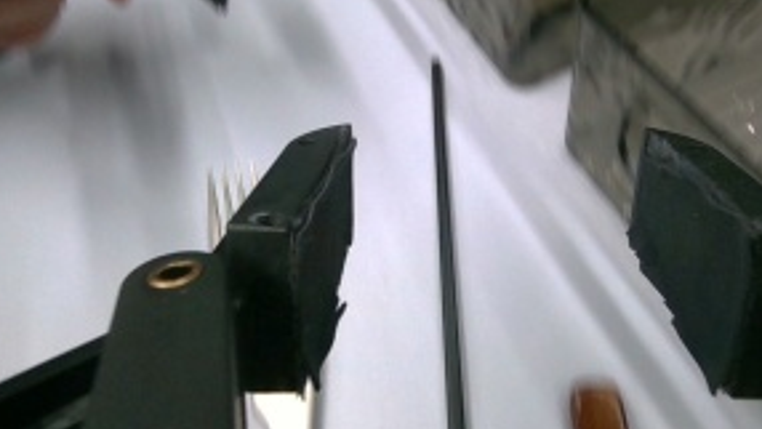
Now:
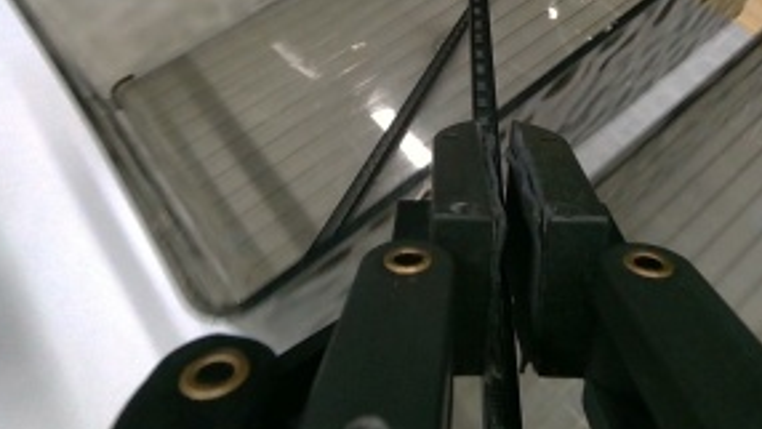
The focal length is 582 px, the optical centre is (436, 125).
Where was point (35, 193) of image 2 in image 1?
out of view
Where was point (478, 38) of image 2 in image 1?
moved
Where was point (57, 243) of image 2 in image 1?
[353, 10]
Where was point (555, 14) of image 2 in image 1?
out of view
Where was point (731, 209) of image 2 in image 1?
out of view
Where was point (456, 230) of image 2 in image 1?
on the gripper
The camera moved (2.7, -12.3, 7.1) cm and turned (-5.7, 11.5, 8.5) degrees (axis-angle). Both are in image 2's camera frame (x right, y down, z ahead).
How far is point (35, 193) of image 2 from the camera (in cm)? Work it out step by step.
Match in image 1: out of view, so can't triangulate
Depth ≈ 22.7 cm
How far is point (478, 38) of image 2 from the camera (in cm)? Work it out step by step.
Match in image 1: it moved, so can't triangulate
Depth ≈ 11.9 cm
